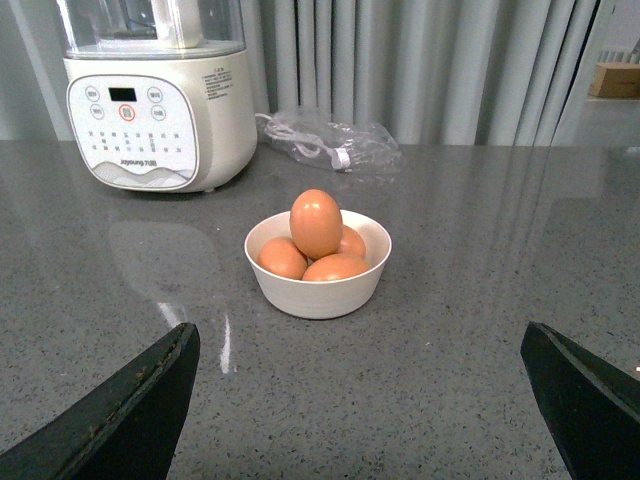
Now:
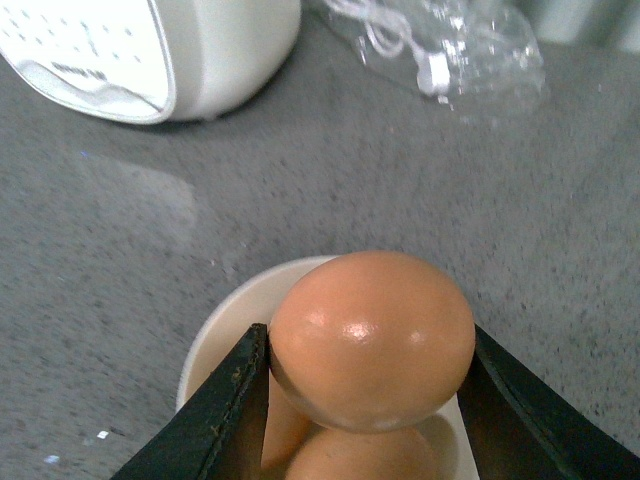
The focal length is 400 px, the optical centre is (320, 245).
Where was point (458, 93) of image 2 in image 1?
[356, 164]
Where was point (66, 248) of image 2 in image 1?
[140, 250]
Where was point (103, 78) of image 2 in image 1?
[154, 164]
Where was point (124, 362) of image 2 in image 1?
[195, 284]
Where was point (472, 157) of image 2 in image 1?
[370, 192]
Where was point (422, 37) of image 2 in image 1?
[330, 143]
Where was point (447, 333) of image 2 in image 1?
moved
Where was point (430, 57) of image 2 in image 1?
[336, 150]
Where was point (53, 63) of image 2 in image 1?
[122, 160]
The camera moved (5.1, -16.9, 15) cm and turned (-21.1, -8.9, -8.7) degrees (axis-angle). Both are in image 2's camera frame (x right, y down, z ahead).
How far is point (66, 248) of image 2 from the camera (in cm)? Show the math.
Same point in image 1: (140, 250)
Lens distortion: small
Without the rotation = (140, 250) rotated by (21.1, 8.9, 8.7) degrees = (213, 77)
Parallax in y = 77 - 248 = -171 px
Pixels from centre = 77 - 245 = -168 px
Depth = (focal length × move down - pixels from centre × move ahead) / parallax = (400 × (-16.9) - (-168) × 15) / (-171) = (-6760 - (-2520)) / (-171) = -4240 / (-171) = 24.8 cm
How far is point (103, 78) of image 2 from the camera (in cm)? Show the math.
Same point in image 1: (154, 164)
Lens distortion: small
Without the rotation = (154, 164) rotated by (21.1, 8.9, 8.7) degrees = (230, -25)
Parallax in x = 230 - 103 = 127 px
Pixels from centre = 230 - 320 = -90 px
Depth = (focal length × move right - pixels from centre × move ahead) / parallax = (400 × 5.1 - (-90) × 15) / 127 = (2040 - (-1350)) / 127 = 3390 / 127 = 26.7 cm
